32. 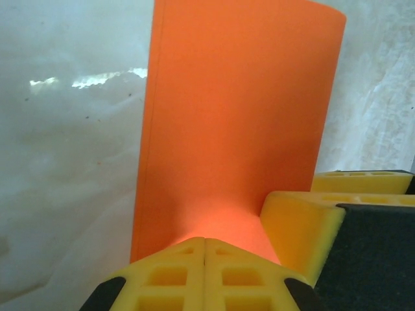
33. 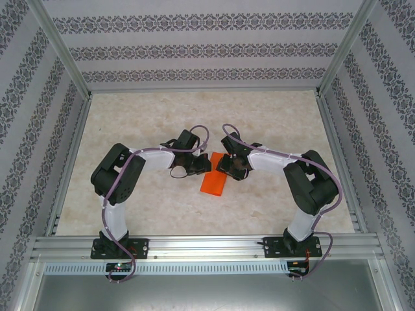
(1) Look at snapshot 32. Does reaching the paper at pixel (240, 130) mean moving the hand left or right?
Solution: Right.
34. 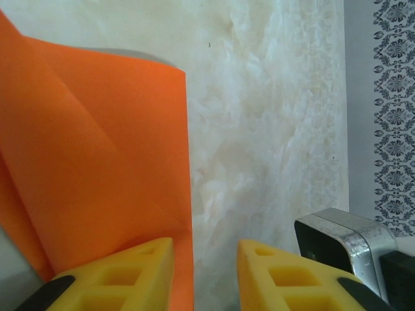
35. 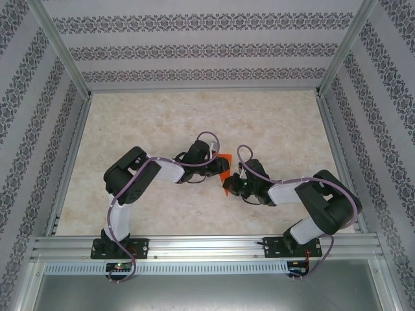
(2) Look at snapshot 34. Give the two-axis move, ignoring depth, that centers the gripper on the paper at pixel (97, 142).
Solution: 3.2 centimetres to the left; 4.2 centimetres up.
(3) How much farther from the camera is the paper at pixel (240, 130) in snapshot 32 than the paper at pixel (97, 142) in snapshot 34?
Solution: 3.2 centimetres.
